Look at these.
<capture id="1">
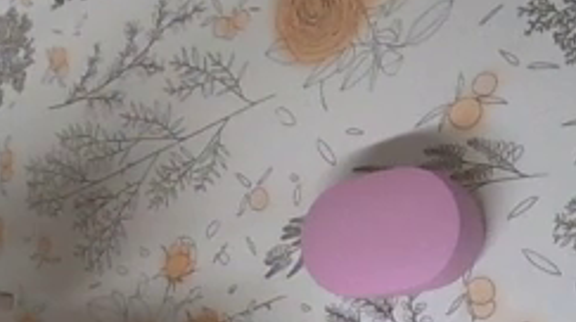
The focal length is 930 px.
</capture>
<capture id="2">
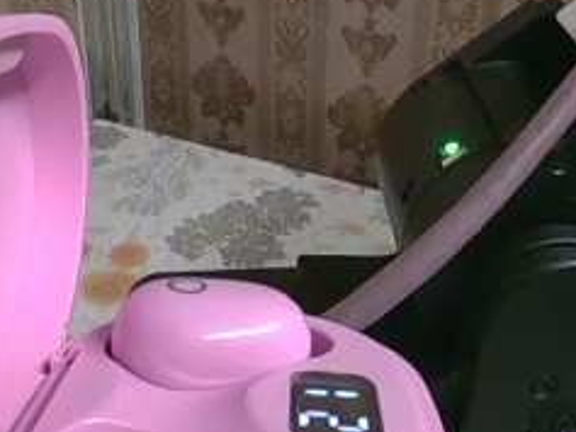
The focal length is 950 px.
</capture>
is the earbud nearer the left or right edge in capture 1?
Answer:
right
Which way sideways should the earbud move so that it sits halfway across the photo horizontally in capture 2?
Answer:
right
